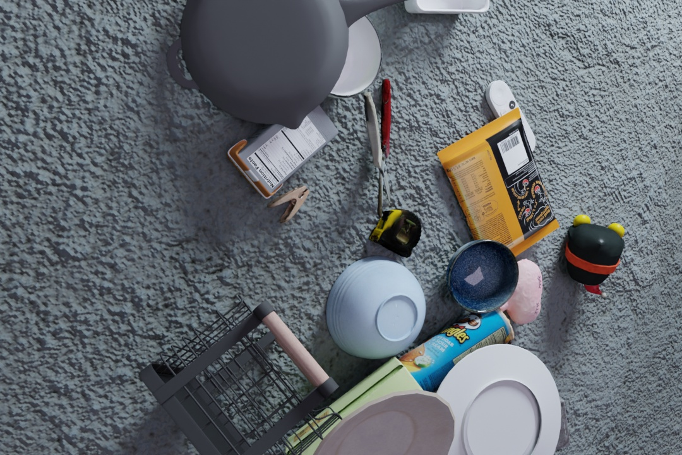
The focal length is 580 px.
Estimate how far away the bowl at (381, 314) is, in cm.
81.6
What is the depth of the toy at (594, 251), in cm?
101.2
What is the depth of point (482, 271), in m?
0.867
